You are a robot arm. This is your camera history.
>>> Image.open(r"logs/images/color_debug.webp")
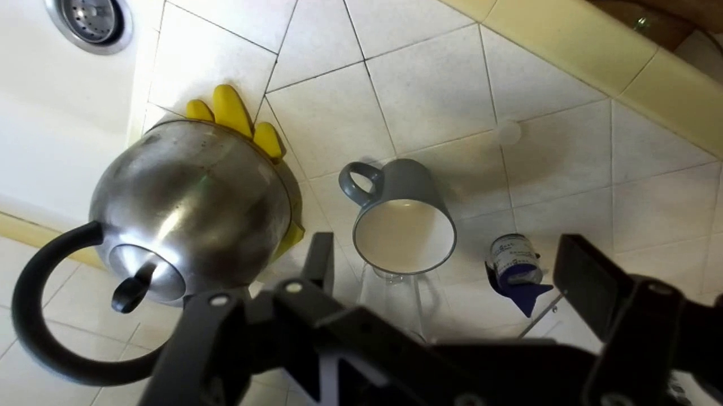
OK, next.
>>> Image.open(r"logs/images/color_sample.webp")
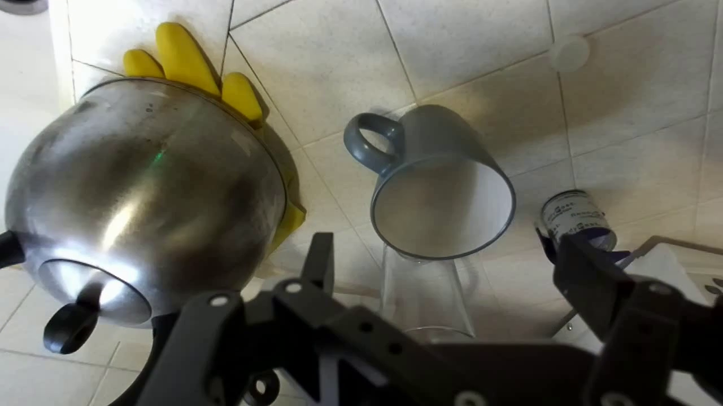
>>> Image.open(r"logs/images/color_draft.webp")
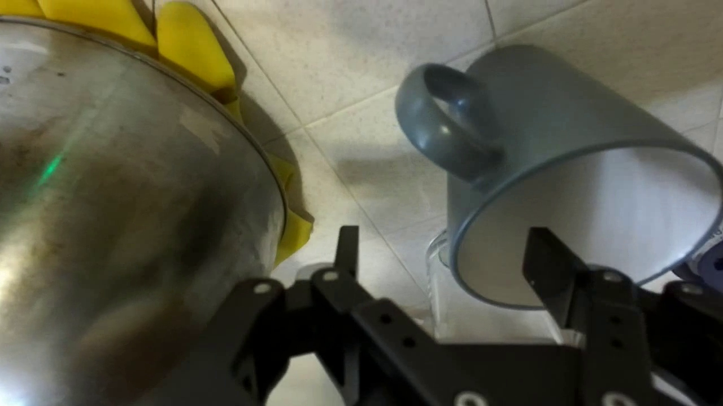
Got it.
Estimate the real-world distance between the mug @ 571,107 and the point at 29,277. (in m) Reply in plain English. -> The mug @ 571,107 and the point at 29,277 sit about 0.188 m from each other.
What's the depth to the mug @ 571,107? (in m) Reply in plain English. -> The camera sees the mug @ 571,107 at a depth of 0.143 m.
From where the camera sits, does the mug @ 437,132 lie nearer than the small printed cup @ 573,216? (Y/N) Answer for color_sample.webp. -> Y.
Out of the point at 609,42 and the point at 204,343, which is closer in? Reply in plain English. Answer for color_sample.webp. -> Checking the point at 609,42 against the point at 204,343, the one with less depth is the point at 204,343.
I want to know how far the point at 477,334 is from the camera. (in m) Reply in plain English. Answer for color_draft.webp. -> Measured from the camera, the point at 477,334 is 0.238 m away.
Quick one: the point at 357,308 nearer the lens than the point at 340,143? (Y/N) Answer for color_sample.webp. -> Y.
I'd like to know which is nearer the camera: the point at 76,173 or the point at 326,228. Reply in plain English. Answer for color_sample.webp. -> Between the point at 326,228 and the point at 76,173, the nearer to the camera turns out to be the point at 76,173.
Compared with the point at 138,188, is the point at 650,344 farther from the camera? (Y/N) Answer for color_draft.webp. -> N.
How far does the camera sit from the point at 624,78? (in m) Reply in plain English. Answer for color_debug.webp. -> Measured from the camera, the point at 624,78 is 0.390 m away.
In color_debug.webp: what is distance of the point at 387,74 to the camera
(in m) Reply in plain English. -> Along the camera's viewing axis, the point at 387,74 is 0.404 m out.
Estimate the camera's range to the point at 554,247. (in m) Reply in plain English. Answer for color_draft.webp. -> Measured from the camera, the point at 554,247 is 0.142 m away.
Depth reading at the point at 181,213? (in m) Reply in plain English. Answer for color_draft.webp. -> Along the camera's viewing axis, the point at 181,213 is 0.162 m out.
